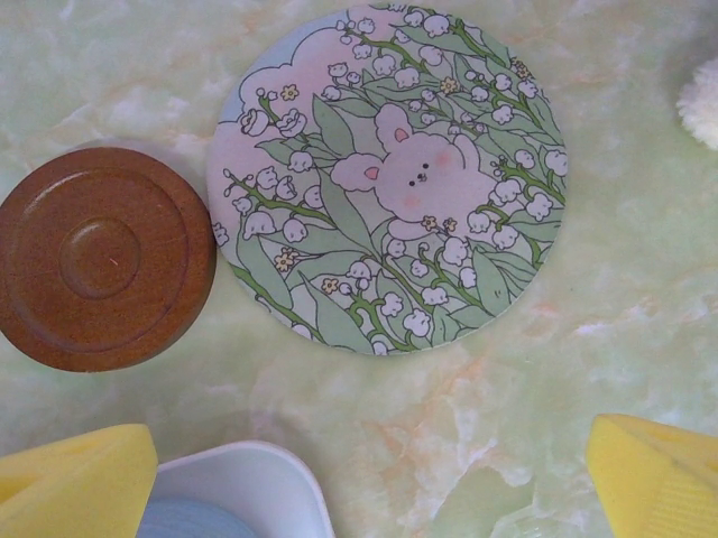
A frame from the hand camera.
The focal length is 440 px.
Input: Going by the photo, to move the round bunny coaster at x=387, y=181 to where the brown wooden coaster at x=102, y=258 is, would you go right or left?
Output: Left
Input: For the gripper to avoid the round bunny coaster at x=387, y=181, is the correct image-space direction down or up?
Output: Down
